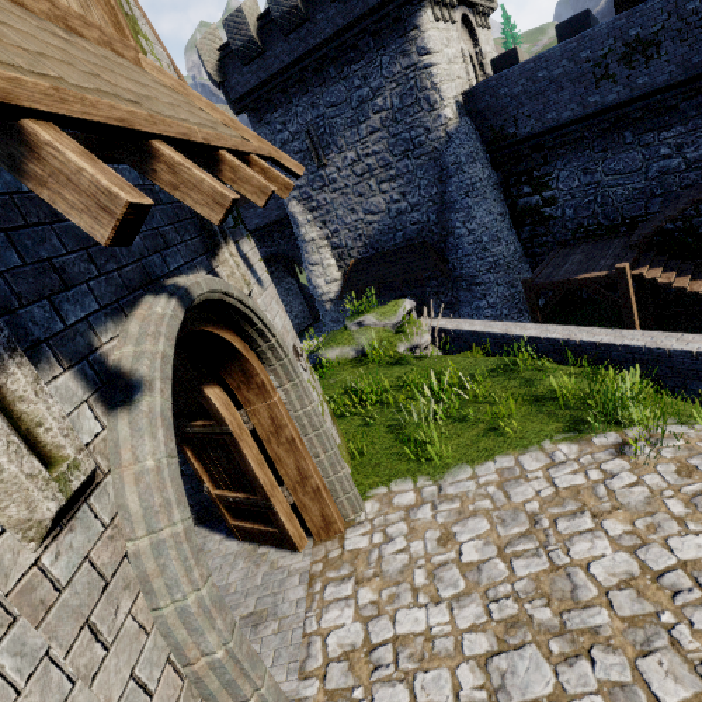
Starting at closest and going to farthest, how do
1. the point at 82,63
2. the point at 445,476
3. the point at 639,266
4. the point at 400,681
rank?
the point at 82,63
the point at 400,681
the point at 445,476
the point at 639,266

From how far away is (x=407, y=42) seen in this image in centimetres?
1730

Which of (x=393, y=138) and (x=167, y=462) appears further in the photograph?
(x=393, y=138)

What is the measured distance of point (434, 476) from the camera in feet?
21.2

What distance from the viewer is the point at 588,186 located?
18.0 meters

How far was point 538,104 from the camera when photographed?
1719 centimetres

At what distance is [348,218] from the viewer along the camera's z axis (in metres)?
22.3

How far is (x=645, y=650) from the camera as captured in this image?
3.65 meters

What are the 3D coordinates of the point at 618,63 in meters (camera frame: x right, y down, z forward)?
(9.04, -9.73, 15.17)

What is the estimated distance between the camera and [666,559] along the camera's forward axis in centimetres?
422

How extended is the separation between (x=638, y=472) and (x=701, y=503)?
2.25ft

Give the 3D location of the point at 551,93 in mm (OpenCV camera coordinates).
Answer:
(7471, -9645, 16757)

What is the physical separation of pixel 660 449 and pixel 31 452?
6210mm

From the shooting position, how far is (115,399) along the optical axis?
254 cm

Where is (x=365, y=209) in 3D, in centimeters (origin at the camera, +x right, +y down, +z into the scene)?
(70, -683, 2164)

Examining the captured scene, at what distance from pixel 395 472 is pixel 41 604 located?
5.47 metres

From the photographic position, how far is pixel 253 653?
2586 millimetres

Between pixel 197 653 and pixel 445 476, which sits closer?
pixel 197 653

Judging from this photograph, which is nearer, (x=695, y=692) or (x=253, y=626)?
(x=695, y=692)

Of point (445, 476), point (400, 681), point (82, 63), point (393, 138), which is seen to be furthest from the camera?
point (393, 138)

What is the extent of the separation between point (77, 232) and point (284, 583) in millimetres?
4754

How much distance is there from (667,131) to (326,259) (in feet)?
49.5

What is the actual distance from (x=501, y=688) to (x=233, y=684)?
252 cm
